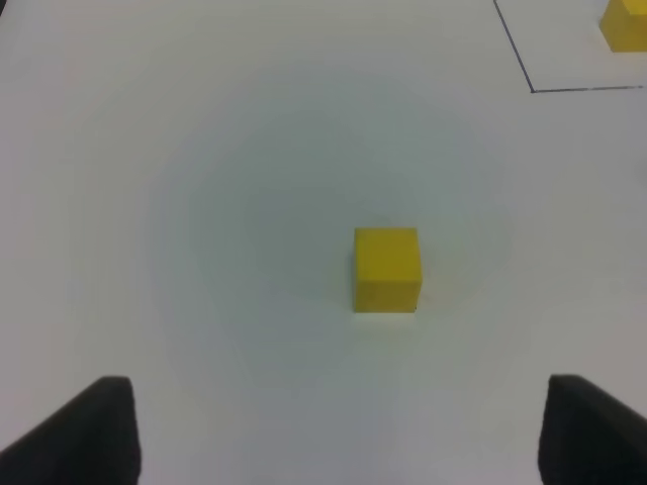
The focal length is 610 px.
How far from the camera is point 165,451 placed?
34.2cm

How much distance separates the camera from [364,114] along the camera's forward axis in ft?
1.626

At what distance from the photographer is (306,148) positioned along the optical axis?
0.474m

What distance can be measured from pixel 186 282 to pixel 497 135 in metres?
0.263

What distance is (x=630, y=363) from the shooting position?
0.375 metres

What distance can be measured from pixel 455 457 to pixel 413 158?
0.729ft

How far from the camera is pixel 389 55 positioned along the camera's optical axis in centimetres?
53.8

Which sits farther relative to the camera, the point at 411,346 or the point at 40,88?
the point at 40,88

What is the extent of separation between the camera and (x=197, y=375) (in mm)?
367

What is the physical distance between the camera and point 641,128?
48.9 cm

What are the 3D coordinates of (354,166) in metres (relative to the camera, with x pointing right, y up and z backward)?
(0.024, 0.055, -0.464)

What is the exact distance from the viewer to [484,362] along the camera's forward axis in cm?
37.4

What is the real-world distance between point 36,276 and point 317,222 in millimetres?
189

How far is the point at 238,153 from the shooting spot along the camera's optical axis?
47.1 cm

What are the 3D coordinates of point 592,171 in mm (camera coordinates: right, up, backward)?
(202, 51, -463)

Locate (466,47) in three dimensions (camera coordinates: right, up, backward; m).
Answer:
(0.126, 0.168, -0.544)

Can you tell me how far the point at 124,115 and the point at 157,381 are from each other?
0.754 feet

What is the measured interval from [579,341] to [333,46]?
31.9cm

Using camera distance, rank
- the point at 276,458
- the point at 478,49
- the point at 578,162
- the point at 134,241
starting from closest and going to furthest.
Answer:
the point at 276,458, the point at 134,241, the point at 578,162, the point at 478,49

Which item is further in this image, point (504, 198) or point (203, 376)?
point (504, 198)

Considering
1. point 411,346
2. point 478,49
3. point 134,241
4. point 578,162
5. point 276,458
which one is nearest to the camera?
point 276,458

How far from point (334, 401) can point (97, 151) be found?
10.40 inches

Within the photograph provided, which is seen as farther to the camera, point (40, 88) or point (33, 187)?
point (40, 88)
